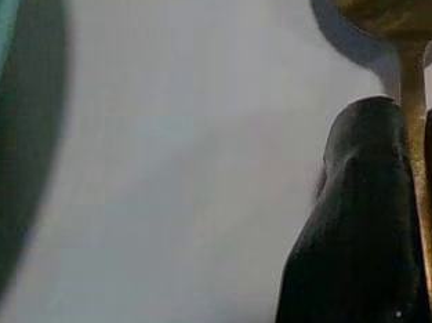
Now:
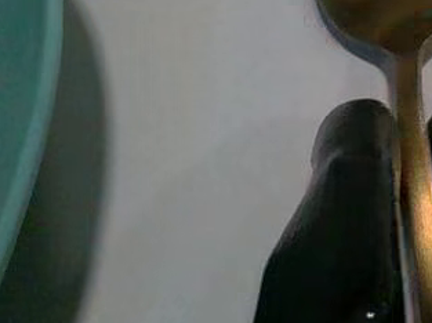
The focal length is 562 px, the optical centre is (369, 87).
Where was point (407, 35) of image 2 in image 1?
moved
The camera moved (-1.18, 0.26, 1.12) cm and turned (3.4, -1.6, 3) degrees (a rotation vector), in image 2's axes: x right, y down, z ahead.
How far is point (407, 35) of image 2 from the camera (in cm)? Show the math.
Match in image 1: it moved, so can't triangulate
Depth ≈ 11.7 cm
